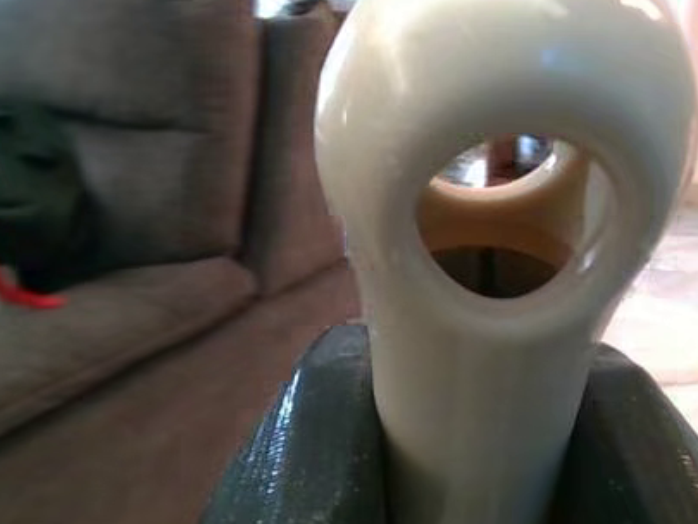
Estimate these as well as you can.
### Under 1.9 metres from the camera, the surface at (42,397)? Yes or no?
yes

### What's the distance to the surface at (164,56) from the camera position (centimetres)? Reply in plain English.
In camera coordinates, the surface at (164,56) has a depth of 88.8 centimetres.

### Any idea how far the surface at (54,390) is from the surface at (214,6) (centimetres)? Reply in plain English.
A straight line from the surface at (54,390) to the surface at (214,6) would be 49.8 centimetres long.

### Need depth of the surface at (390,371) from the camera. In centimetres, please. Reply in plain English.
The estimated depth of the surface at (390,371) from the camera is 6.5 centimetres.

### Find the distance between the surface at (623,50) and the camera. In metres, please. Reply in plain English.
In camera coordinates, the surface at (623,50) has a depth of 0.072 metres.

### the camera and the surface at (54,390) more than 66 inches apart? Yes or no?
no

